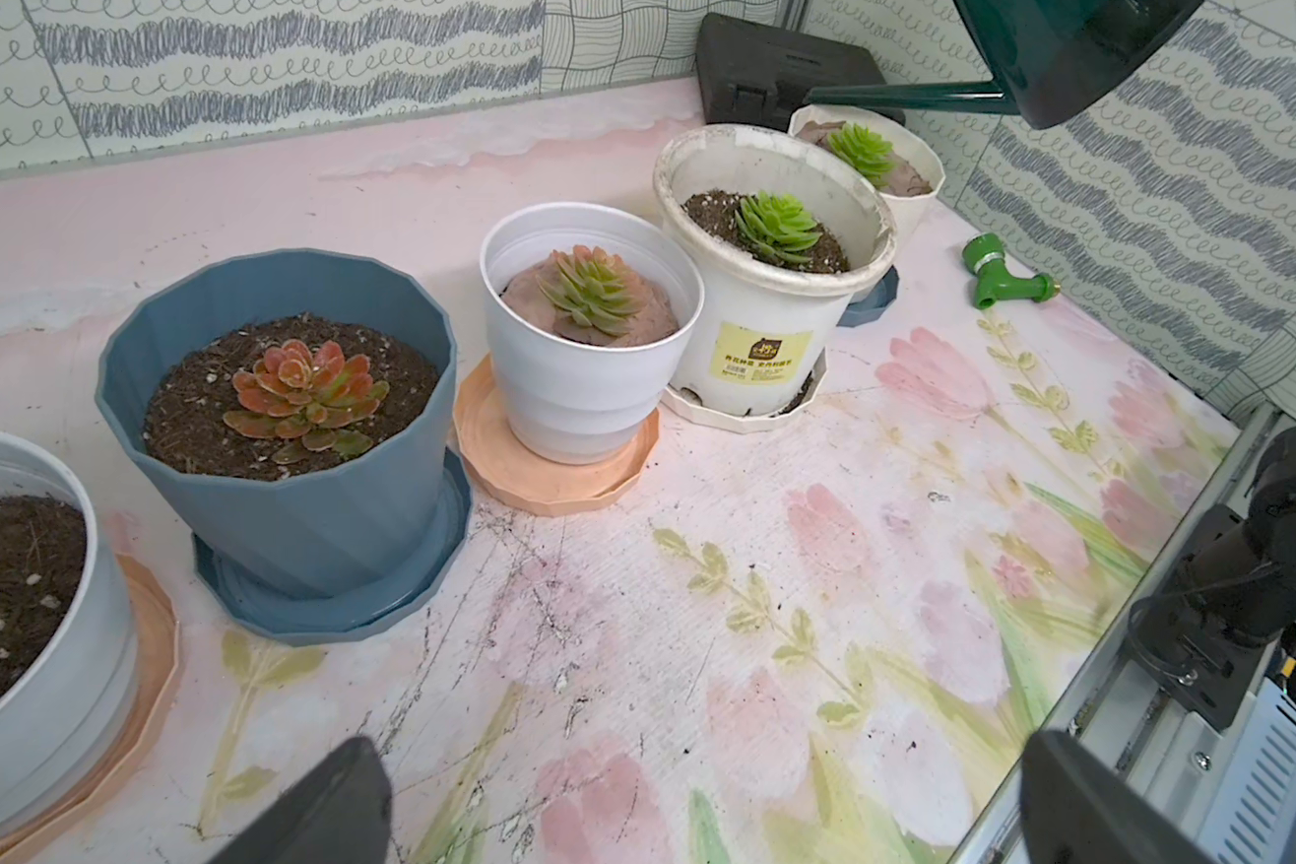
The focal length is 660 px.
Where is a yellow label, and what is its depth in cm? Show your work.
Position in the image: (752, 359)
Opposite edges: (714, 350), (801, 360)
Size in the image = sqrt((801 - 714)**2 + (360 - 350)**2) = 88 px
True size ~ 6.2 cm
Distance = focal length * true size / size in the image = 660 * 6.2 / 88 = 46.5 cm
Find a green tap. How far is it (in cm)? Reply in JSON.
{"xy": [1003, 285], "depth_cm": 67.9}
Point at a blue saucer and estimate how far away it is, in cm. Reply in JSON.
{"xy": [339, 618], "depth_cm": 34.0}
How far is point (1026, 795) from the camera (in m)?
0.096
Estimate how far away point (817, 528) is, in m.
0.458
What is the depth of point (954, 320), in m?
0.652
